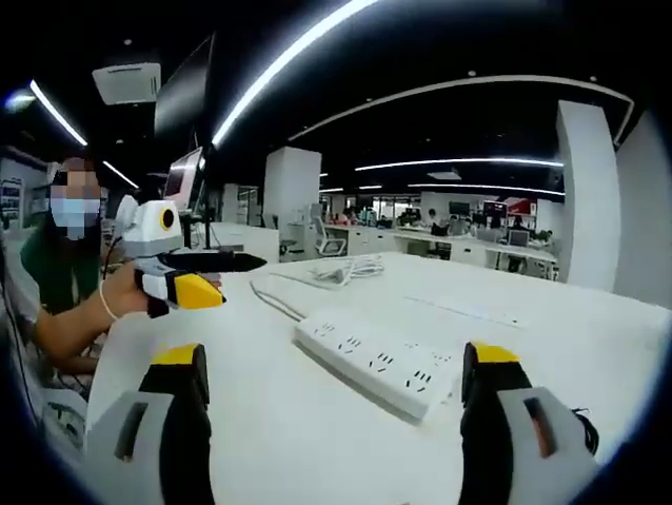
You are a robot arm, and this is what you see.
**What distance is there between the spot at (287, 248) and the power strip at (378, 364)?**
4.02 metres

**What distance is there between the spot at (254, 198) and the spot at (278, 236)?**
3.78 metres

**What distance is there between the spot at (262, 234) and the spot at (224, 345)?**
2.01 metres

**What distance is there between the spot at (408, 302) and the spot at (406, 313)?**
0.06 metres

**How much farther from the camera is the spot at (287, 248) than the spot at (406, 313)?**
3.71 metres

